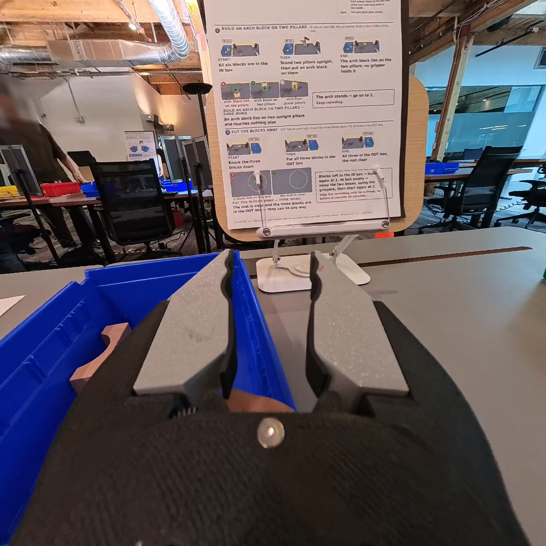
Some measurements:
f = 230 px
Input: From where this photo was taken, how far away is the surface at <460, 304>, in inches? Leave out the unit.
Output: 14.7
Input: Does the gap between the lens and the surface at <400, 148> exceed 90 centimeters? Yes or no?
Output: no
